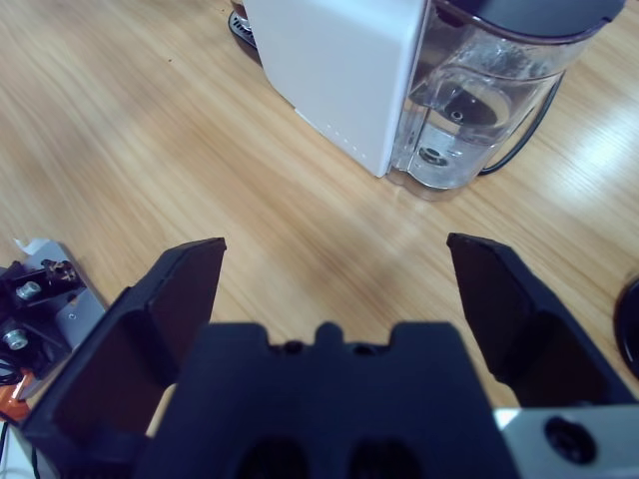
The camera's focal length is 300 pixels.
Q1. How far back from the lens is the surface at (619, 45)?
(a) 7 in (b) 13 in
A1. b

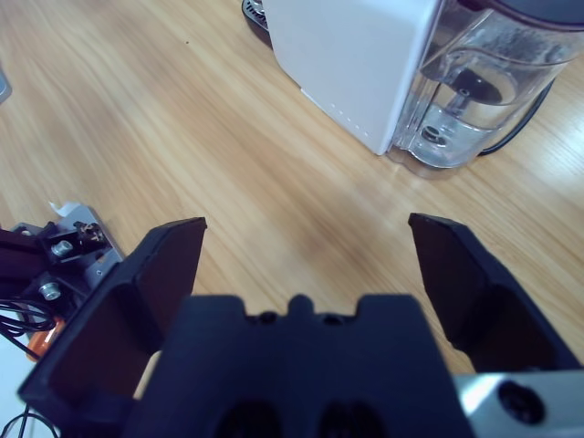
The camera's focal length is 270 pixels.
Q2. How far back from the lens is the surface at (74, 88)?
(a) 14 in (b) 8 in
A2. a

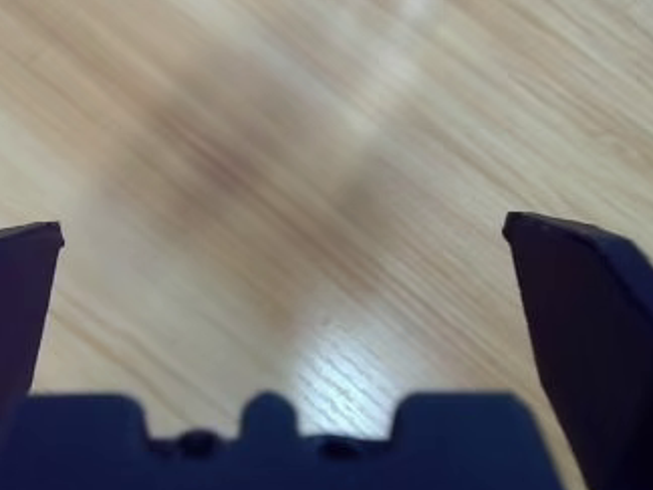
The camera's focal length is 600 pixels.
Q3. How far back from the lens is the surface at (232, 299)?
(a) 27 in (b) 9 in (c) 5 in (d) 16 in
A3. b

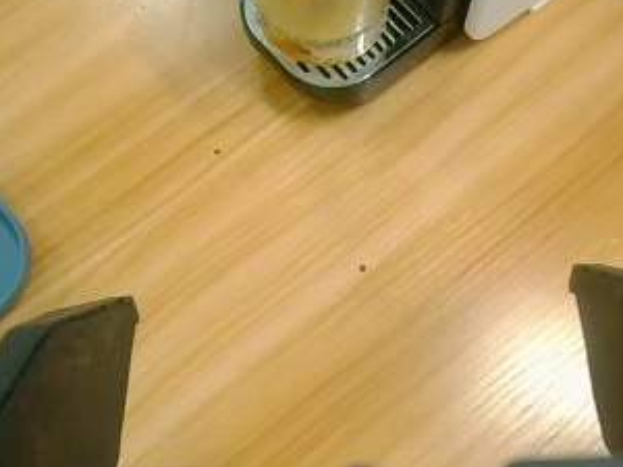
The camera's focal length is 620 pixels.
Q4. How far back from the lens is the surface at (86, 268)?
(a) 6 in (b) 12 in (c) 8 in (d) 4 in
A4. b

